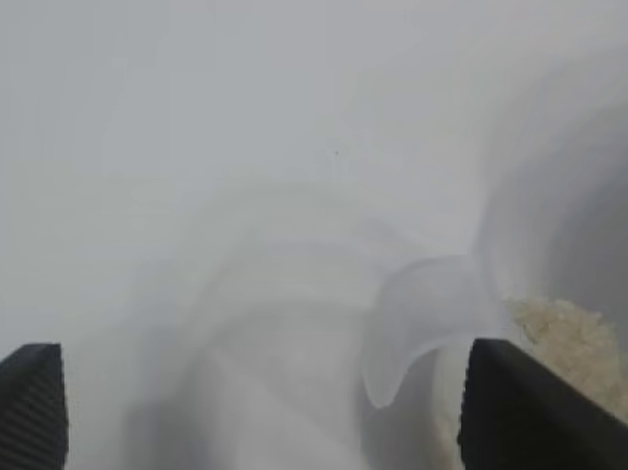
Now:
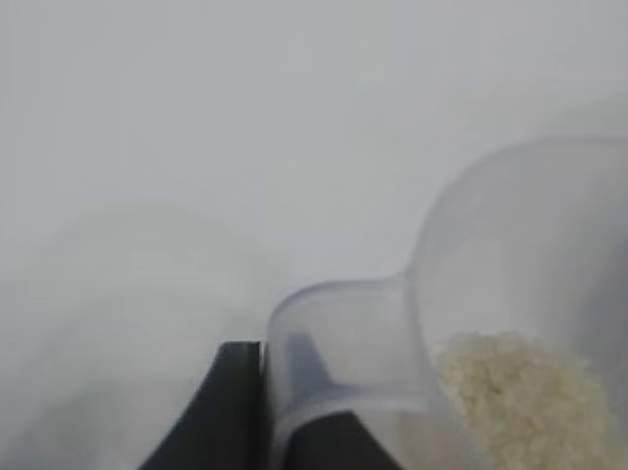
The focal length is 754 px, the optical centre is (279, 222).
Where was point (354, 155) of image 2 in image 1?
[360, 114]
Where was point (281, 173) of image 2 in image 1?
[293, 129]
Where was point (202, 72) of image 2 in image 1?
[220, 39]
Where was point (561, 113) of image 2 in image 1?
[551, 77]
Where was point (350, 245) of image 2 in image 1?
[355, 192]
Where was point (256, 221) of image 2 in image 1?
[270, 171]
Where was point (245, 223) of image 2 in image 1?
[260, 173]
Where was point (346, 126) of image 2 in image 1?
[352, 88]
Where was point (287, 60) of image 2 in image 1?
[298, 28]
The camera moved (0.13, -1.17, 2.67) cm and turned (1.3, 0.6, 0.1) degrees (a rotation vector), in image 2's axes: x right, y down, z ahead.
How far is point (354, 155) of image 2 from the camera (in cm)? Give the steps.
Same point in image 1: (360, 114)
Lens distortion: small
Corrected for the turn = (360, 114) rotated by (-1.3, -0.6, -0.1) degrees = (352, 131)
Disparity in y = 131 - 155 = -24 px
Pixels from centre = 131 - 222 = -91 px
Depth = (focal length * move down - pixels from centre * move ahead) / disparity = (754 * (-1.17) - (-91) * 2.67) / (-24) = (-882.18 - (-242.97)) / (-24) = -639.21 / (-24) = 26.6 cm
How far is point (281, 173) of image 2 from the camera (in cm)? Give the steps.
Same point in image 1: (293, 129)
Lens distortion: small
Corrected for the turn = (293, 129) rotated by (-1.3, -0.6, -0.1) degrees = (285, 146)
Disparity in y = 146 - 173 = -27 px
Pixels from centre = 146 - 222 = -76 px
Depth = (focal length * move down - pixels from centre * move ahead) / disparity = (754 * (-1.17) - (-76) * 2.67) / (-27) = (-882.18 - (-202.92)) / (-27) = -679.26 / (-27) = 25.2 cm
